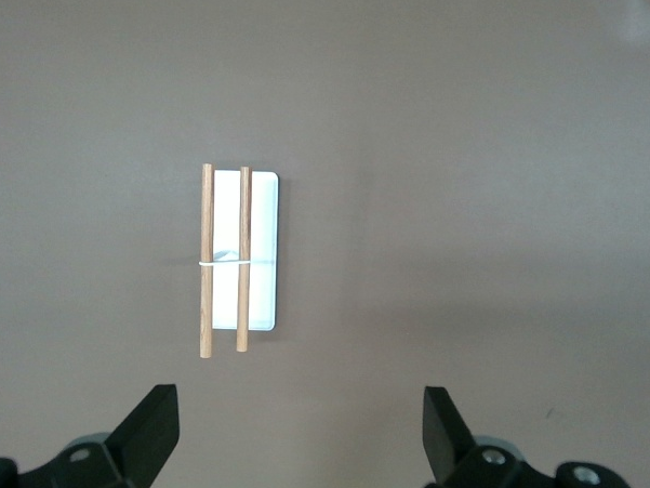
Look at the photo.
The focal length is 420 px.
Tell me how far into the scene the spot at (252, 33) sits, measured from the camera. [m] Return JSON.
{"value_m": 0.622}
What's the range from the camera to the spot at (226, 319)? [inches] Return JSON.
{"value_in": 24.9}
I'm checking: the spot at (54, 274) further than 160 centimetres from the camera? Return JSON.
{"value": false}
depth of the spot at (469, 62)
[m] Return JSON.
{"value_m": 0.625}
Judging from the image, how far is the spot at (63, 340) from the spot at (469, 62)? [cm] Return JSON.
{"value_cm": 75.8}
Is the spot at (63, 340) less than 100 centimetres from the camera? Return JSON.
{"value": true}
